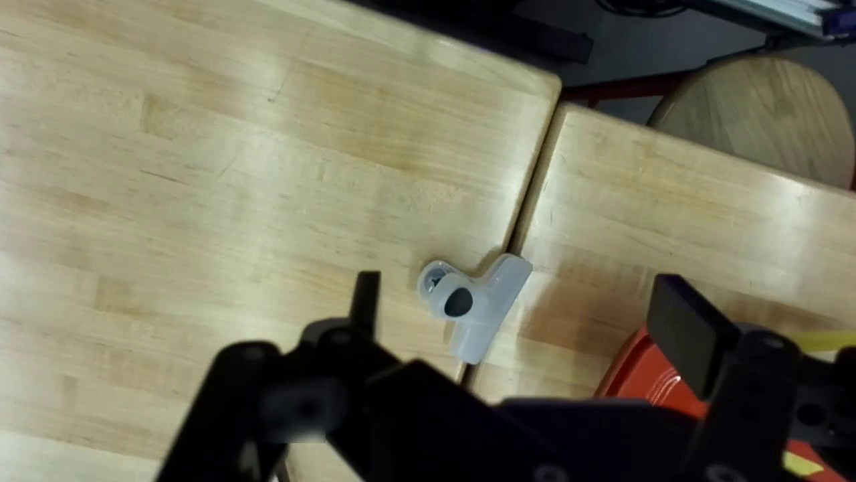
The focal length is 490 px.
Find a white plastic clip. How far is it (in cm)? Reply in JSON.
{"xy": [491, 307], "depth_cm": 34.5}
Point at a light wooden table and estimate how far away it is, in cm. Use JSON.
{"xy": [200, 201], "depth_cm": 34.9}
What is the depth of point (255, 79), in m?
0.34
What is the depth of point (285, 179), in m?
0.35
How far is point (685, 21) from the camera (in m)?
1.30
